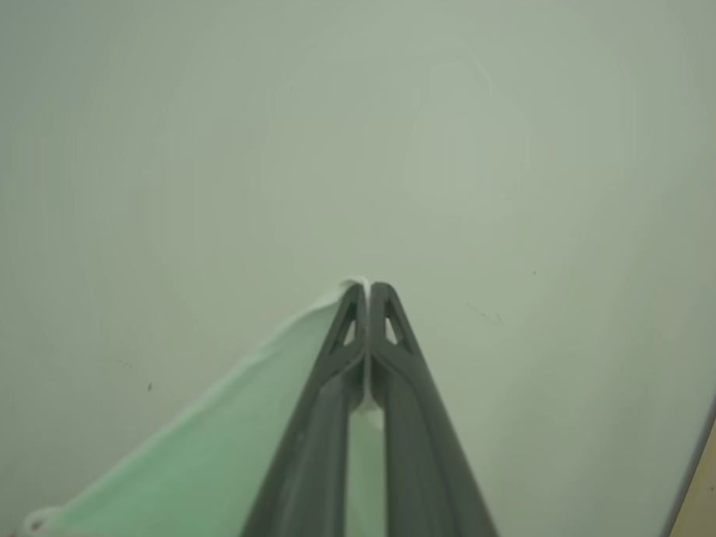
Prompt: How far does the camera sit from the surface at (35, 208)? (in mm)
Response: Approximately 415 mm

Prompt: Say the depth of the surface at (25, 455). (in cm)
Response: Approximately 37.1 cm

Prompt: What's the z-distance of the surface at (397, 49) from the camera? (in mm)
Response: Approximately 494 mm

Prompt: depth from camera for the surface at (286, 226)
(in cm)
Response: Approximately 48.2 cm

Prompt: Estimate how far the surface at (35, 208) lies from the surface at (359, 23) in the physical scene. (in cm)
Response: Approximately 43.7 cm

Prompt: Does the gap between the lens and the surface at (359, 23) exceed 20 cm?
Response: Yes

